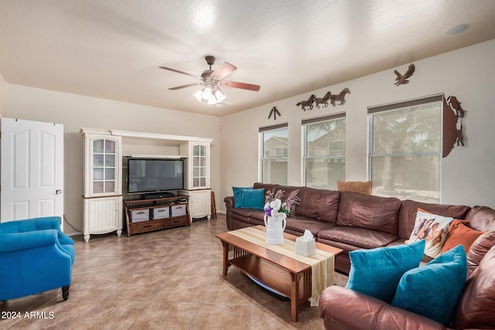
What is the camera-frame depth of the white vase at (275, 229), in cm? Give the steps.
Edges: (279, 214), (278, 245)
True span parallel to the image plane ≈ 32.5 cm
Apparent span = √((279 - 278)² + (245 - 214)²) = 31 px
Focal length ≈ 230 px
Depth = focal length · true span / apparent span = 230 · 32.5 / 31 = 241.1 cm
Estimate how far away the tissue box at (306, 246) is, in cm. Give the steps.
Edges: (295, 247), (315, 247)
True span parallel to the image plane ≈ 19.5 cm
Apparent span = 315 - 295 = 20 px
Depth = focal length · true span / apparent span = 230 · 19.5 / 20 = 224.2 cm
